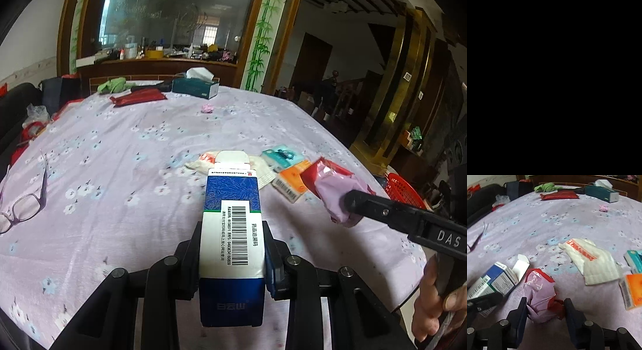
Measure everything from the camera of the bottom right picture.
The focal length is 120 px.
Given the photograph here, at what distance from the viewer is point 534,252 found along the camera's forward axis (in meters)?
0.220

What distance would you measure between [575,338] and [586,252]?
12.5 cm

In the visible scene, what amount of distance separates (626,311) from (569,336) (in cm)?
8.5

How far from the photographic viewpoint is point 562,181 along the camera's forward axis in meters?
0.969

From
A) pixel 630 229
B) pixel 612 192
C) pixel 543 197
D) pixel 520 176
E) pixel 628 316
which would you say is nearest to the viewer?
pixel 628 316

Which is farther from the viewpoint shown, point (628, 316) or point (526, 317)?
point (628, 316)

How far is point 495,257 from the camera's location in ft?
0.732

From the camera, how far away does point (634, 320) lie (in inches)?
4.54

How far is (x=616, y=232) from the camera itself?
0.829 feet

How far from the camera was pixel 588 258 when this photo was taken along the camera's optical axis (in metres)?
0.160

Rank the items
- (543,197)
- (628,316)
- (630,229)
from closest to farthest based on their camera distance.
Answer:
(628,316) < (630,229) < (543,197)

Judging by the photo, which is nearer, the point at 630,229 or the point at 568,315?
the point at 568,315

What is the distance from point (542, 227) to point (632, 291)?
0.242m

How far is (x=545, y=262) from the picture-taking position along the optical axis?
201 mm

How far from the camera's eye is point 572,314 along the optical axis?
8.7cm

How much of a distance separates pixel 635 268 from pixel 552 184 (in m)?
0.602

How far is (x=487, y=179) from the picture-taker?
105.2 cm

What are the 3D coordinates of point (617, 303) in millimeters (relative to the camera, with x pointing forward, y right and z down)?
(137, 89, 55)

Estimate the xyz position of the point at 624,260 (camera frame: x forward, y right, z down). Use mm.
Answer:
(189, 131, -5)

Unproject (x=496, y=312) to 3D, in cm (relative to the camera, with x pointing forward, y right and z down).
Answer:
(14.0, -8.2, 7.1)

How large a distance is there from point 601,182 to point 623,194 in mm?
579

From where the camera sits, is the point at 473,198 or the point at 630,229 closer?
the point at 630,229

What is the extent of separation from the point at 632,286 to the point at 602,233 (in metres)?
0.161
